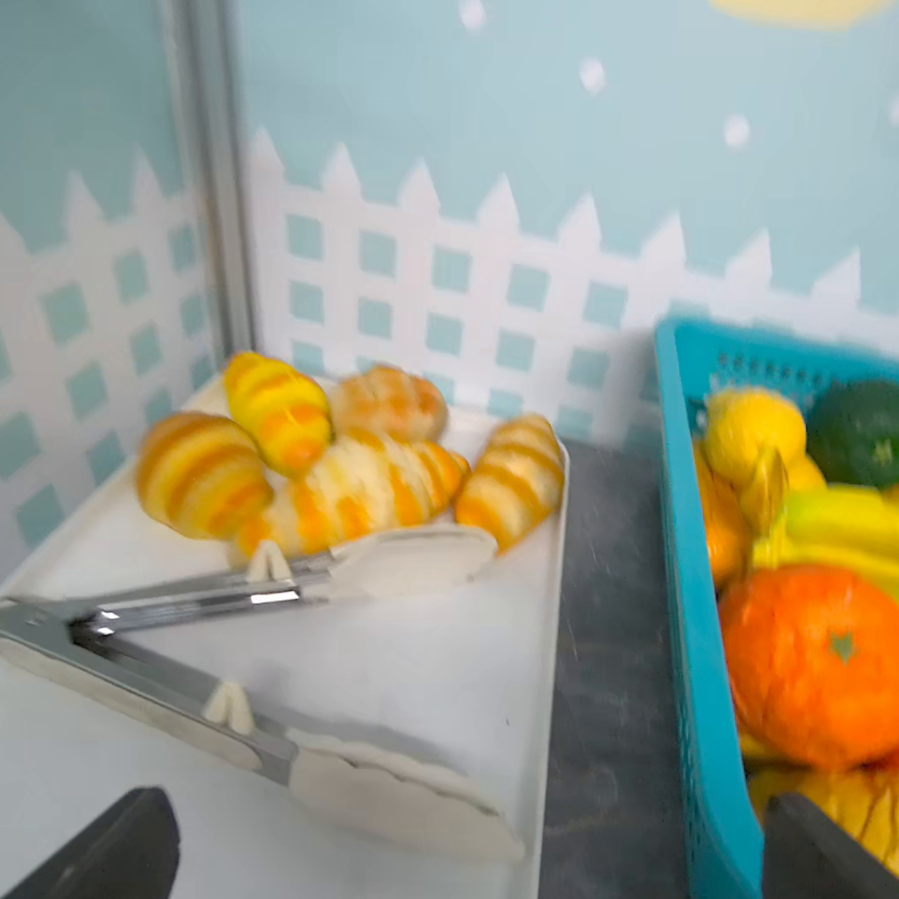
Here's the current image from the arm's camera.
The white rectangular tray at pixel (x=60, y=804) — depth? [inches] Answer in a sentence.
The camera sees the white rectangular tray at pixel (x=60, y=804) at a depth of 9.2 inches.
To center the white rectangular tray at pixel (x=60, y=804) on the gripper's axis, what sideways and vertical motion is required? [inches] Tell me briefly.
Shift 6.1 inches left and 4.7 inches down.
